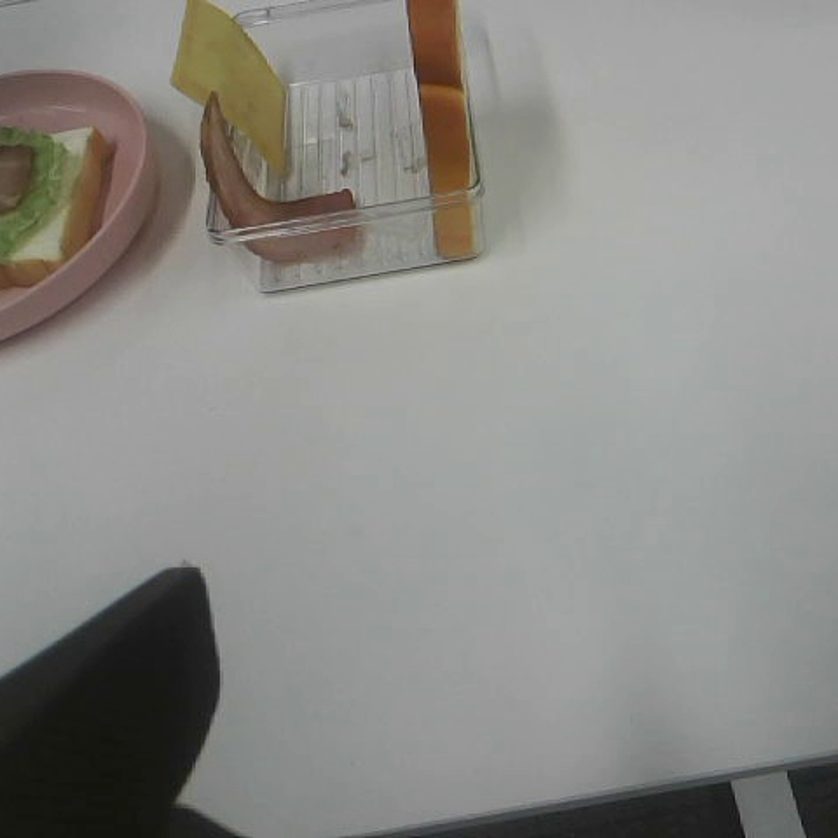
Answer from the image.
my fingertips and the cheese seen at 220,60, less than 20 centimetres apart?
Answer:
No
